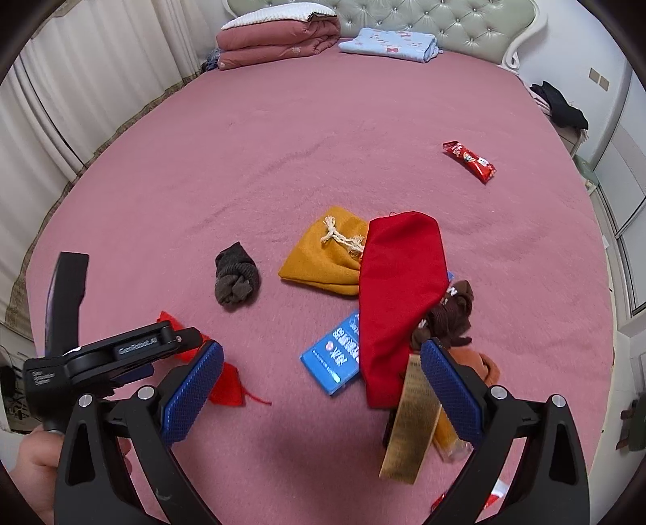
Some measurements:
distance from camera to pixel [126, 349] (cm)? 11.1 centimeters.
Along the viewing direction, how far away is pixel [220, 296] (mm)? 270 millimeters.
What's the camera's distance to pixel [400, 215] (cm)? 21.9 centimeters.
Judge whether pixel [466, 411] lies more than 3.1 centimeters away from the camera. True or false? True.
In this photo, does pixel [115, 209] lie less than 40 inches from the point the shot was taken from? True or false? True.
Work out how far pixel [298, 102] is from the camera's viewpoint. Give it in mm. 546 millimeters.
